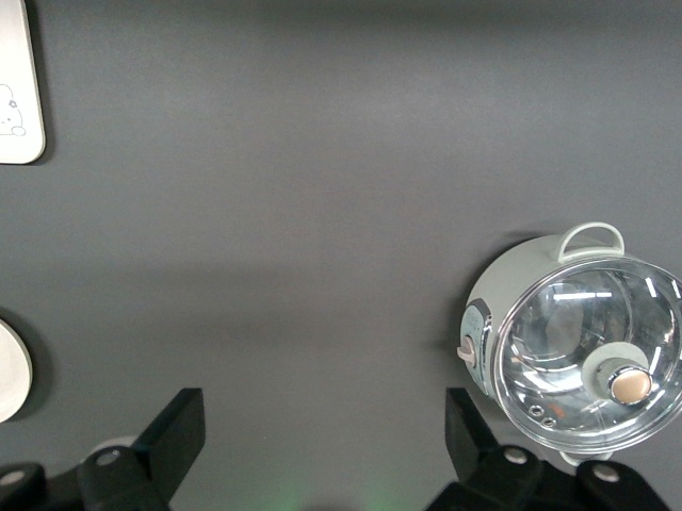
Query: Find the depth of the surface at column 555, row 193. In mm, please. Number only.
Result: 551
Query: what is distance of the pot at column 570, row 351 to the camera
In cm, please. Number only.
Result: 56
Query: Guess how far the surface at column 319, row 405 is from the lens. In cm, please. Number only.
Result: 63
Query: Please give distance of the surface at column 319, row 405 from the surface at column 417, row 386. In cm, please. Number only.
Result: 15
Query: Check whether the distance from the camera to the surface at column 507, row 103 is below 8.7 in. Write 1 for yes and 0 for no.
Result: 0
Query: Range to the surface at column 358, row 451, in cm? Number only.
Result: 65
